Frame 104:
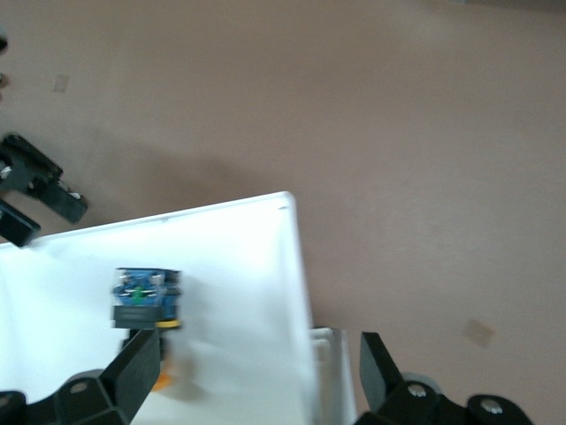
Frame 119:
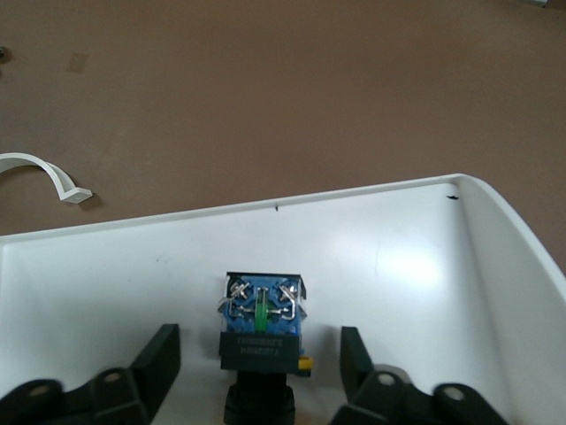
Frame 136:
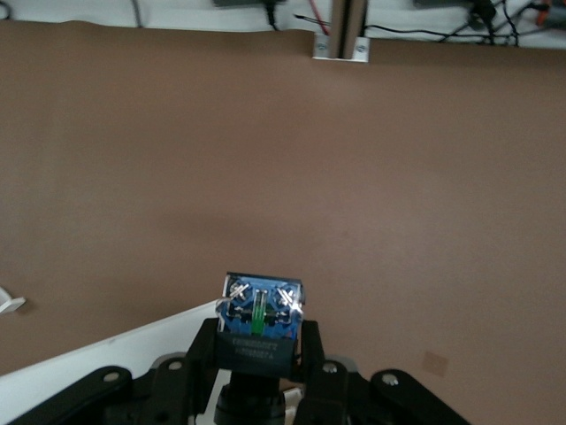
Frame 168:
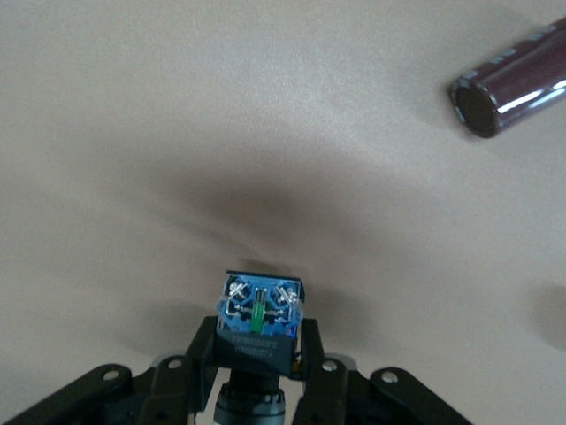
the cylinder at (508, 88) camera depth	0.133 m
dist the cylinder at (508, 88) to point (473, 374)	0.150 m
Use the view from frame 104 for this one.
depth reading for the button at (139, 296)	0.230 m
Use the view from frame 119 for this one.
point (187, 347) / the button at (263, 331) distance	0.051 m
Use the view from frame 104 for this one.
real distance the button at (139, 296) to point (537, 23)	0.565 m
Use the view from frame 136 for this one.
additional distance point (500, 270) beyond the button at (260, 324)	0.302 m
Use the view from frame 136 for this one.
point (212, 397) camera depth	0.204 m
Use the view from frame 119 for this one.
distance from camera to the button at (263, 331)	0.149 m
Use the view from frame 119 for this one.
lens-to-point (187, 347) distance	0.175 m
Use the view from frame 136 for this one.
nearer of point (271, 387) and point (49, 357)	point (271, 387)
